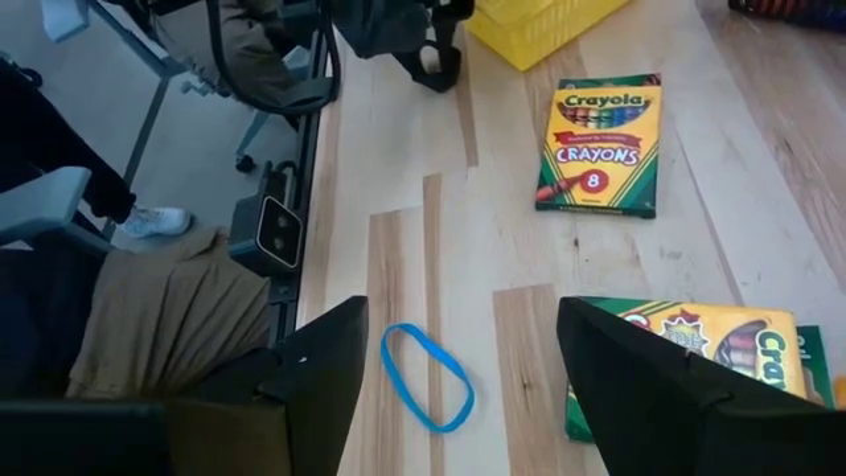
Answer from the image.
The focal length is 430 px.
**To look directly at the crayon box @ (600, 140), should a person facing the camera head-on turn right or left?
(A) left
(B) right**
A

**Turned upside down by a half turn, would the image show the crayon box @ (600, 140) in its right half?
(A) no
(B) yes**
A

